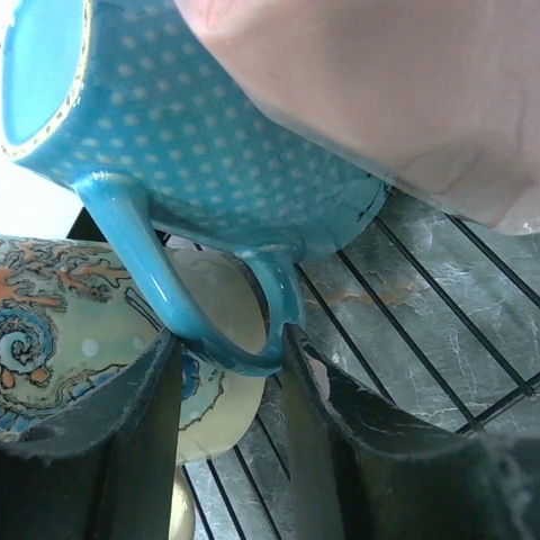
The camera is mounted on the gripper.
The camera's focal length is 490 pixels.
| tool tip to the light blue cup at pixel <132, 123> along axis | 0.006 m |
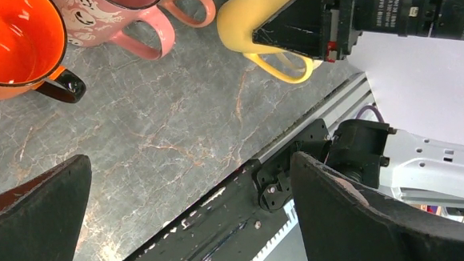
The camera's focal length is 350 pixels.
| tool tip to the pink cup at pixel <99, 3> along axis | 0.167 m |
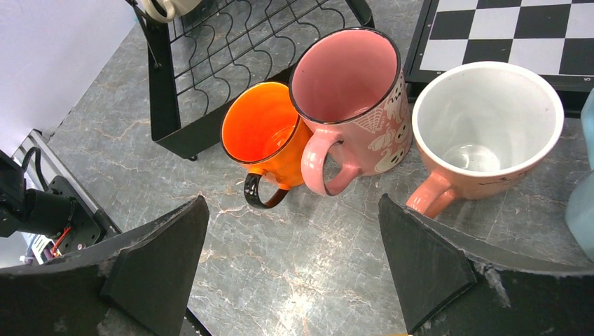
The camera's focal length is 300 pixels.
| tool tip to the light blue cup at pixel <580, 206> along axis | 0.023 m |
